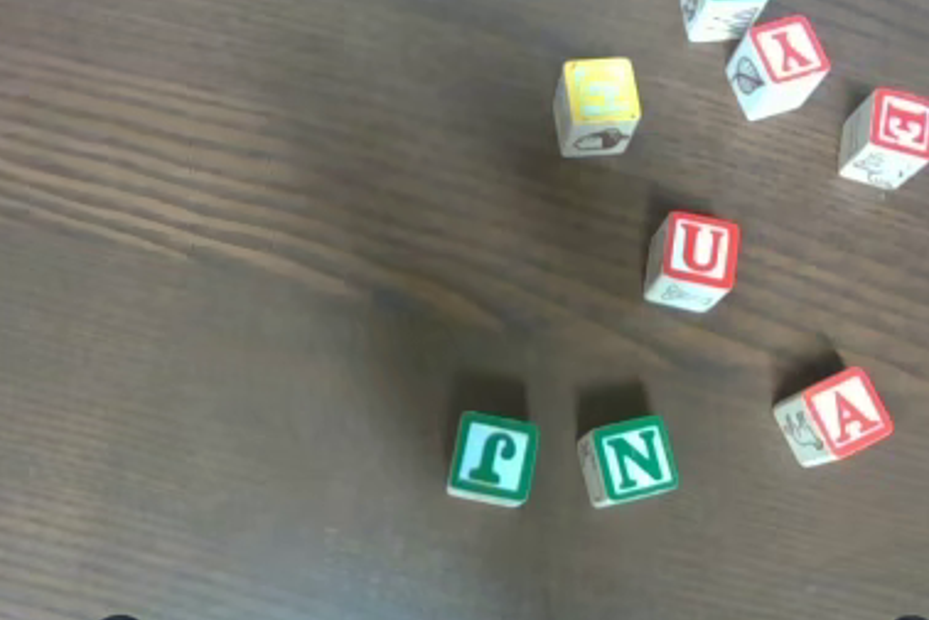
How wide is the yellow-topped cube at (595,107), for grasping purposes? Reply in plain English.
To fit around the yellow-topped cube at (595,107), the fingers should spread 36 millimeters.
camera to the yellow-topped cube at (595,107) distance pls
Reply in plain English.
In this image, the depth of the yellow-topped cube at (595,107) is roughly 341 millimeters.
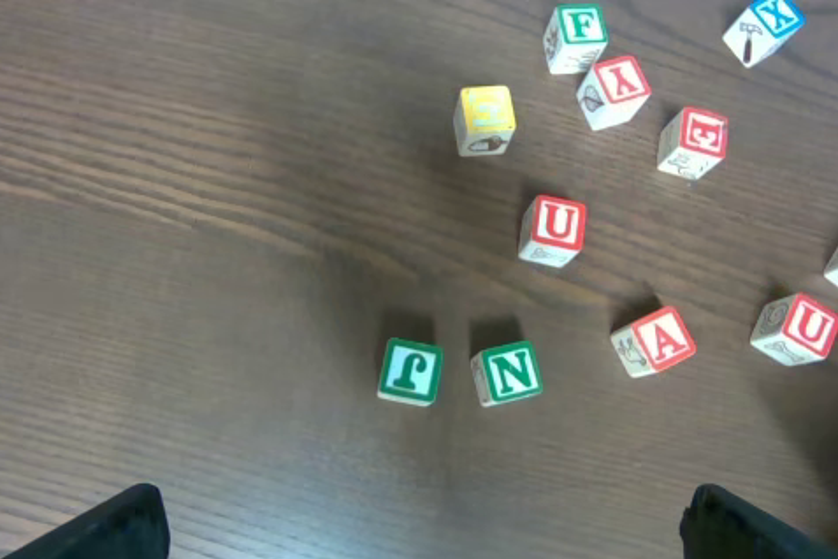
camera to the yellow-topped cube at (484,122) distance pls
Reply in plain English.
In this image, the depth of the yellow-topped cube at (484,122) is roughly 342 millimeters.
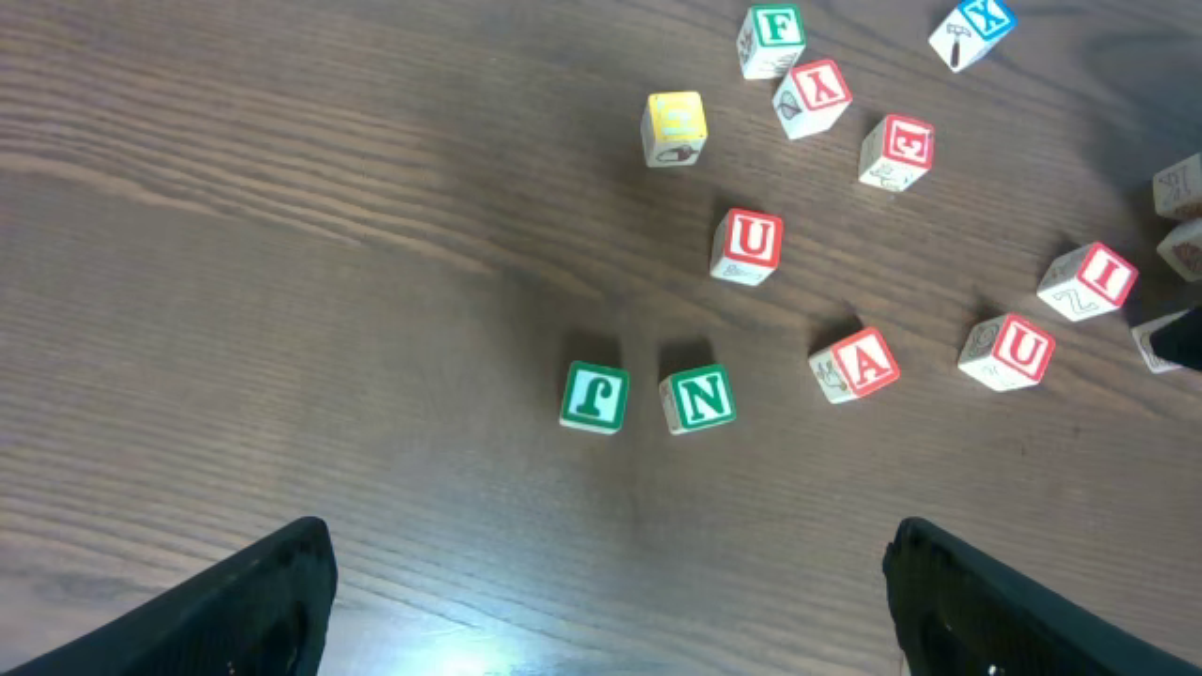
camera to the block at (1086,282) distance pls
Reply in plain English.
In this image, the depth of the block at (1086,282) is roughly 343 millimeters.
